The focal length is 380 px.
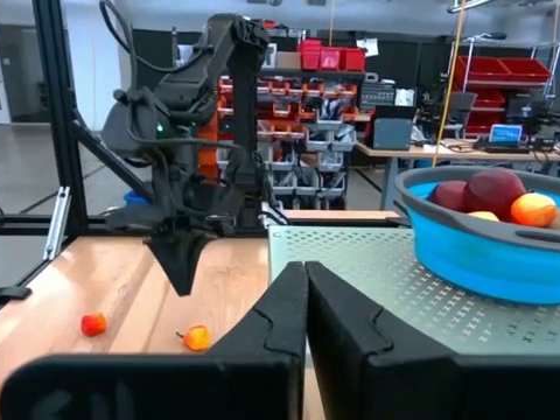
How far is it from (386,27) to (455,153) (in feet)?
10.009

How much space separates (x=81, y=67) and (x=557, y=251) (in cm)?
562.4

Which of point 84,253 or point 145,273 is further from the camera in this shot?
point 84,253

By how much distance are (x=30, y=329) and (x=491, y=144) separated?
2827 mm

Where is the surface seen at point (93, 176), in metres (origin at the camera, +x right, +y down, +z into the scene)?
(-2.066, -0.368, 4.091)

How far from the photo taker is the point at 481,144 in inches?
103.97

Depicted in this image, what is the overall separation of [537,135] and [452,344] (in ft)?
9.898

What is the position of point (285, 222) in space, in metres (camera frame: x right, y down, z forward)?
(0.010, 0.027, 0.831)

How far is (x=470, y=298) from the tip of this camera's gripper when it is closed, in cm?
27.1

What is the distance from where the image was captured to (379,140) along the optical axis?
7.691 feet

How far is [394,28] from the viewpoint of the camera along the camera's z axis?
15.579 feet

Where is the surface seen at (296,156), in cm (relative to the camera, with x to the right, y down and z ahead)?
(10.5, -34.1, 244.0)

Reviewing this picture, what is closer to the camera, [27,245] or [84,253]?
[84,253]

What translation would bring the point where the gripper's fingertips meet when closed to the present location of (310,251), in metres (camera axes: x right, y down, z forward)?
(0.026, 0.025, 0.291)

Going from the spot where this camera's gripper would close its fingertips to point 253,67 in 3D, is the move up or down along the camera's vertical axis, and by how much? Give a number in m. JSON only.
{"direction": "up", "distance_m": 0.277}

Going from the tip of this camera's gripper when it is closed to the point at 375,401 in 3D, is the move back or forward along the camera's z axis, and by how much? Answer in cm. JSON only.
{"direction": "back", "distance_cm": 5.5}

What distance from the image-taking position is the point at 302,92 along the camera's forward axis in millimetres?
2300

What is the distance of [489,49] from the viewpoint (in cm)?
475.9

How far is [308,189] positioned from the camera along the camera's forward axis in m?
2.467

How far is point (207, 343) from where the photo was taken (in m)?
0.468

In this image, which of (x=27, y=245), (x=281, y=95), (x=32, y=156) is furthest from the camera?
(x=32, y=156)

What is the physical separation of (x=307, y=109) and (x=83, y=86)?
3.822m

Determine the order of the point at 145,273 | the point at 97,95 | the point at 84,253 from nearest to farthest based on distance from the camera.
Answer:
the point at 145,273 → the point at 84,253 → the point at 97,95

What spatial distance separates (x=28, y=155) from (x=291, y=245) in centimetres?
501.1

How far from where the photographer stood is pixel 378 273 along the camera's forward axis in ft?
1.186

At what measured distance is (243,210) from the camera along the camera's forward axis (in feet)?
2.620

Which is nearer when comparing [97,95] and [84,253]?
[84,253]
